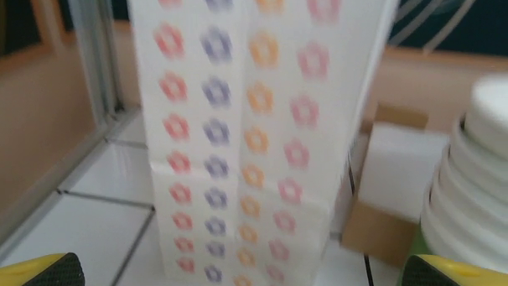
aim check on the white printed paper bag @ (261, 40), tolerance 2 centimetres
Return a boolean. -> False
How far to go forward till I'm level with the white printed paper bag @ (261, 40)? -> 7.9 centimetres
